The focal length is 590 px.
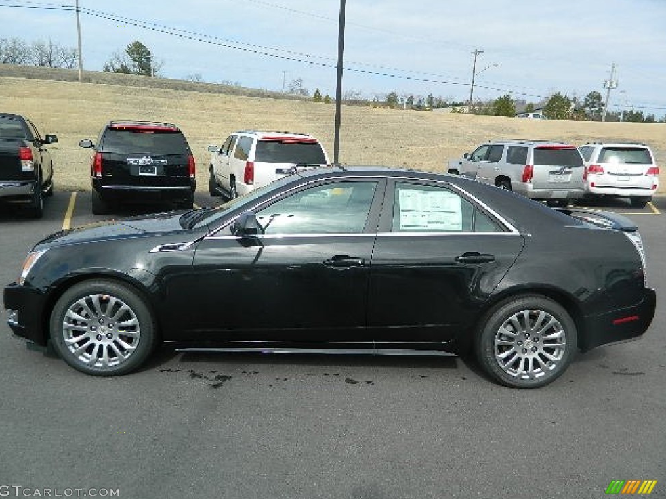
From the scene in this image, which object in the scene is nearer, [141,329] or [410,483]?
[410,483]

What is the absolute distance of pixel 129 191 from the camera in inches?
401

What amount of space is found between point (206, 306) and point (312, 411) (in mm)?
1014

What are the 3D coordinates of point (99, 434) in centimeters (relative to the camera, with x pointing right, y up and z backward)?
(-132, -105, -333)

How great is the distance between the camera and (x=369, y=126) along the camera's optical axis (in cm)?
4835

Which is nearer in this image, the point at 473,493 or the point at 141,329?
the point at 473,493

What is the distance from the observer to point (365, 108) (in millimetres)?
60303

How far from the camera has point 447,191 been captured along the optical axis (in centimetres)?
424

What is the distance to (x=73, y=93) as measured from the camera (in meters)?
49.0

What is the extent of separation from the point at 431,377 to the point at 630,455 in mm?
1393

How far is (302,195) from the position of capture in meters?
4.19

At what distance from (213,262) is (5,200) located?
708cm

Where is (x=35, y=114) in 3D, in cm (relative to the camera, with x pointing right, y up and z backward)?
(-1966, 891, -3898)

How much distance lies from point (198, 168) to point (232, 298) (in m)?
18.5

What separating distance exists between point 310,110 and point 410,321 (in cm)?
5284

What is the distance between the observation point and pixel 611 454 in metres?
3.34

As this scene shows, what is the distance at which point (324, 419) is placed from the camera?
3.63m

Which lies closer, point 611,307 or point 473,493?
point 473,493

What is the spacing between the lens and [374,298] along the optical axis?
4036 mm

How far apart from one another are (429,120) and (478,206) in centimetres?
5228

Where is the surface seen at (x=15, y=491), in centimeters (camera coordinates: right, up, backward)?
(-150, -115, -279)

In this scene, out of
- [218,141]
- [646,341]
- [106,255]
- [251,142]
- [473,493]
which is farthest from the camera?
[218,141]

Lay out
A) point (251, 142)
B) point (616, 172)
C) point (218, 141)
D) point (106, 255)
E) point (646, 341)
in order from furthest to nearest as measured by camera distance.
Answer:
1. point (218, 141)
2. point (616, 172)
3. point (251, 142)
4. point (646, 341)
5. point (106, 255)
